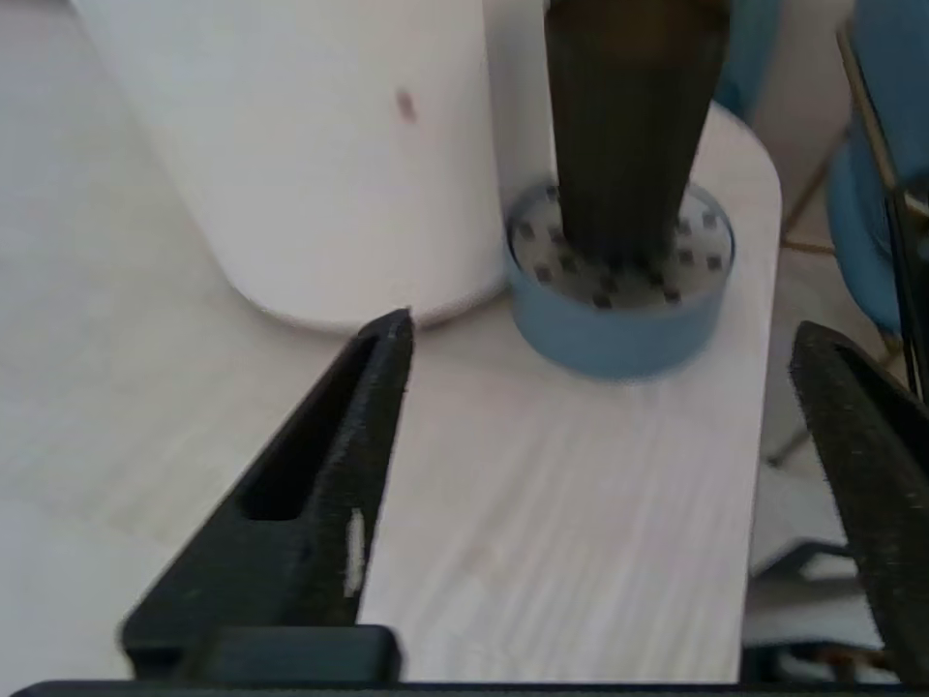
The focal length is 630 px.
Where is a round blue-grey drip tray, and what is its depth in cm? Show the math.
Position in the image: (618, 320)
Edge pixels: (510, 283), (727, 281)
Apparent span = sqrt((727 - 510)^2 + (283 - 281)^2) = 217 px
True span: about 10.8 cm
Depth = focal length * true span / apparent span = 630 * 10.8 / 217 = 31.4 cm
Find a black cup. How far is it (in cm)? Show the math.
Position in the image: (610, 98)
Edge pixels: (554, 132), (701, 132)
Apparent span = 701 - 554 = 147 px
True span: about 6.2 cm
Depth = focal length * true span / apparent span = 630 * 6.2 / 147 = 26.6 cm
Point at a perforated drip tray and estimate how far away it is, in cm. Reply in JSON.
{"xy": [636, 287], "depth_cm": 30.8}
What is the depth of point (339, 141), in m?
0.250
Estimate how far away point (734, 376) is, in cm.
33.0
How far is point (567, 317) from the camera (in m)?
0.304
